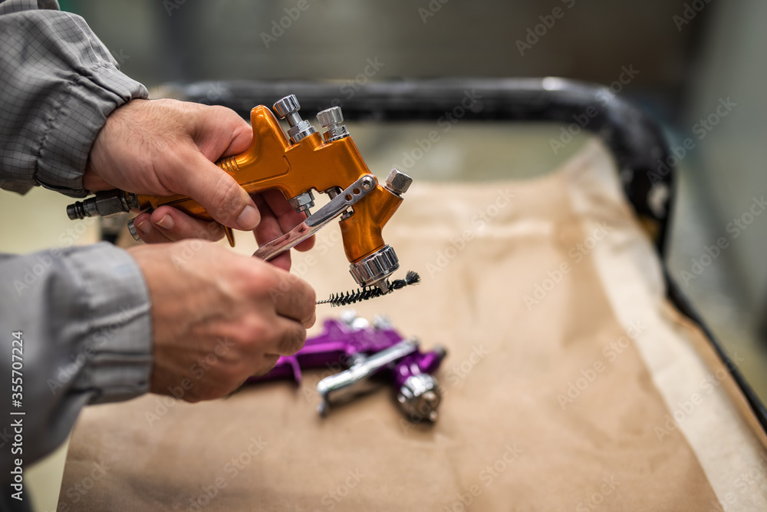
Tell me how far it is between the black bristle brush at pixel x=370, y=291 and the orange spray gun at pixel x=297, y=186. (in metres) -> About 0.066 metres.
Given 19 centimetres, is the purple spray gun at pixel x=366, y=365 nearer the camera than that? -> nope
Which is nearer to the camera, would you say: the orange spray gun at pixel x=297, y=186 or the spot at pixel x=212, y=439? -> It's the orange spray gun at pixel x=297, y=186.
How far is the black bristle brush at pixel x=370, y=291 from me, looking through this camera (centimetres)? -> Its depth is about 37.1 centimetres.
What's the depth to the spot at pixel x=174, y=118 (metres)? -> The spot at pixel x=174, y=118 sits about 0.373 metres away.
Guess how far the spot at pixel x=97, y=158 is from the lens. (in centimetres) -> It's roughly 37.3 centimetres from the lens.
